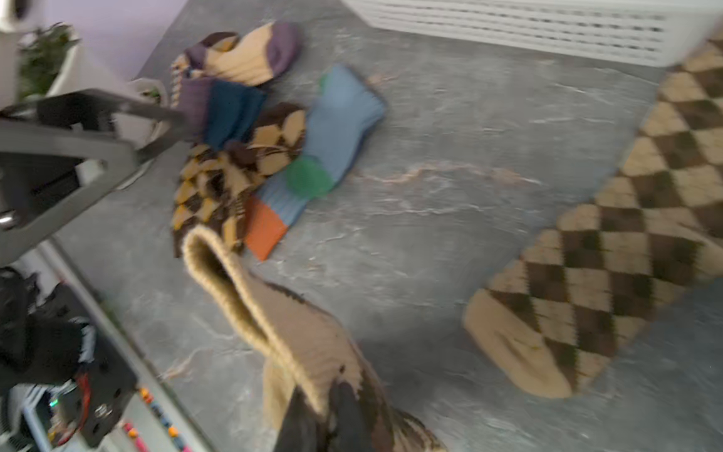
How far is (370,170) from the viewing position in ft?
1.275

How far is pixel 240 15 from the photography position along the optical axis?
54.9 centimetres

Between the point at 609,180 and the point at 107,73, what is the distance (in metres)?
0.520

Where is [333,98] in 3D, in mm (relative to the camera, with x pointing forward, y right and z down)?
(402, -29, -118)

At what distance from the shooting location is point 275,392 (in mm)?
123

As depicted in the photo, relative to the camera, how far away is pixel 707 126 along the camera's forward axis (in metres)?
0.301

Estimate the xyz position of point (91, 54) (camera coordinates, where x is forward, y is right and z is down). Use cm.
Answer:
(43.8, -31.3, -18.4)

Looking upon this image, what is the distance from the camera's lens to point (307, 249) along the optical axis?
1.269 feet

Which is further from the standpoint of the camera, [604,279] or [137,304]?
[137,304]

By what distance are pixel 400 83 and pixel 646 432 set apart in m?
0.300

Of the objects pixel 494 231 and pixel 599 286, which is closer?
pixel 599 286

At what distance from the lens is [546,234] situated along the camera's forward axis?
31.7 cm

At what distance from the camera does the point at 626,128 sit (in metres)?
0.322

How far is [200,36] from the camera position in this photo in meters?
0.571

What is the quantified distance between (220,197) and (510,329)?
29.0 centimetres

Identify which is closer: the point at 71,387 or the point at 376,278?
the point at 376,278

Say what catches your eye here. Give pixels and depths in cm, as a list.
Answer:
- cream striped sock (239, 53): 47.9 cm

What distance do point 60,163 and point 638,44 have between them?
0.365 metres
